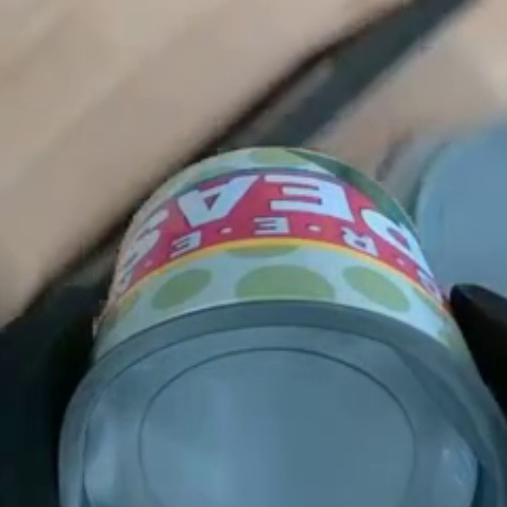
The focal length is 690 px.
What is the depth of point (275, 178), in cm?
10.6
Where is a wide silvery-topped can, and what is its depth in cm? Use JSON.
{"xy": [290, 442], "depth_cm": 8.9}
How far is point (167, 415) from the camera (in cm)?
8.8
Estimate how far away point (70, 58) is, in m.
0.364
